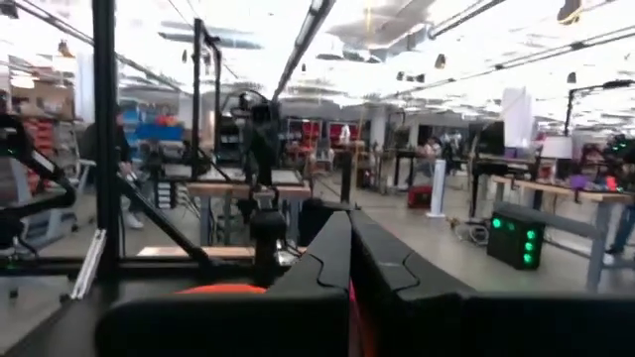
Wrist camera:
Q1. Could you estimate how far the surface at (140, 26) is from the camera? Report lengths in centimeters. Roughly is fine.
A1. The camera sees the surface at (140, 26) at a depth of 435 cm.

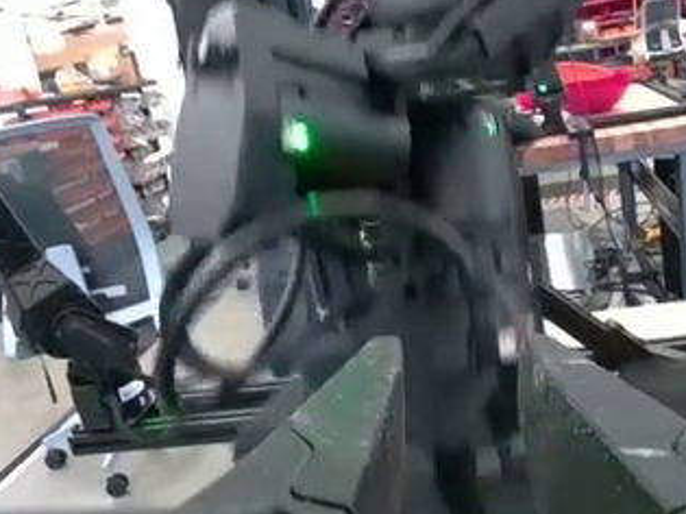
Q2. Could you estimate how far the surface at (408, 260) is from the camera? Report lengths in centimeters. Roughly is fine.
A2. The camera sees the surface at (408, 260) at a depth of 24 cm.

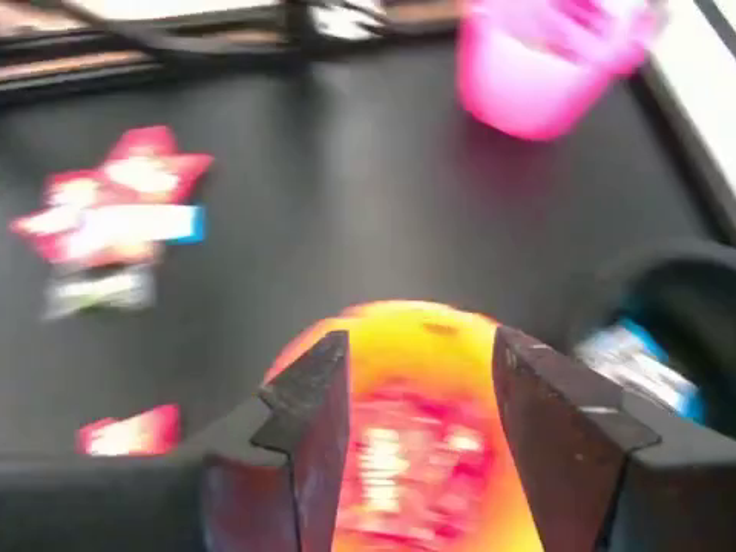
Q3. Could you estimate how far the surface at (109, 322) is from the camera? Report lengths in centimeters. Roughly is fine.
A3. The camera sees the surface at (109, 322) at a depth of 43 cm.

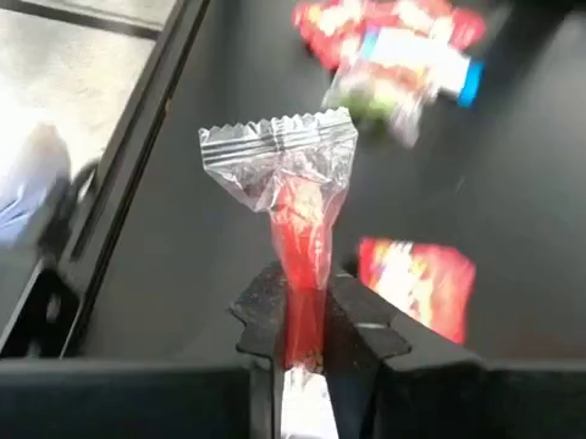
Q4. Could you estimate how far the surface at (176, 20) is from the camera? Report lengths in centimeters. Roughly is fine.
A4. The camera sees the surface at (176, 20) at a depth of 29 cm.

